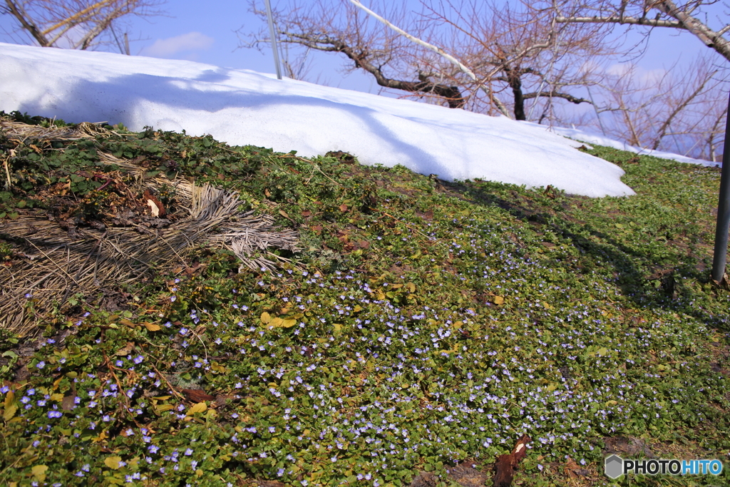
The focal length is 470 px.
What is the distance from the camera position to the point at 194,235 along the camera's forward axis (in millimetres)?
3342

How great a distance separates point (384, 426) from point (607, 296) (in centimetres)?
279

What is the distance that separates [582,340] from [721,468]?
113 cm

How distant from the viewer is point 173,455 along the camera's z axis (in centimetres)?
215

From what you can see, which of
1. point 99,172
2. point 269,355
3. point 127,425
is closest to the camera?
point 127,425

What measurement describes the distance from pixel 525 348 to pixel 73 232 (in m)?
3.22

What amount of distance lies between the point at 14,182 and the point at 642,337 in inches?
193

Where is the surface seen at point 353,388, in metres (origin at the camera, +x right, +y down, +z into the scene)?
(-0.07, 0.88, 2.83)

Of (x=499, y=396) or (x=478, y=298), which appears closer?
(x=499, y=396)

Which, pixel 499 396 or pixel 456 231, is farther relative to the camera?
pixel 456 231

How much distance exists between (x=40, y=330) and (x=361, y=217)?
8.21ft

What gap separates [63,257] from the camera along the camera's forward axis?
2.93 meters

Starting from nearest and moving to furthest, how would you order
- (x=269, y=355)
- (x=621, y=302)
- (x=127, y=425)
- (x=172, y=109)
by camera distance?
(x=127, y=425), (x=269, y=355), (x=621, y=302), (x=172, y=109)

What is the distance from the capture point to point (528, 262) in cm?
448

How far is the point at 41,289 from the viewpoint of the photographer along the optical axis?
108 inches

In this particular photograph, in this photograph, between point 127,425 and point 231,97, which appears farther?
point 231,97

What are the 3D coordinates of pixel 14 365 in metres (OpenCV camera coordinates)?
(-1.77, 0.61, 2.35)

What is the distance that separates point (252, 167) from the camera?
4285 millimetres

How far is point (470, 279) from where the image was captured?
13.1 feet

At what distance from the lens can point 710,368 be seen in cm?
360

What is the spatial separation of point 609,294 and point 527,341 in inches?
56.5

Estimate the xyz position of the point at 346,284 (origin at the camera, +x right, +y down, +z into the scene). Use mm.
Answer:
(-141, 303, 3473)

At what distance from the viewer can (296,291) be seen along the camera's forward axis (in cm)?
329
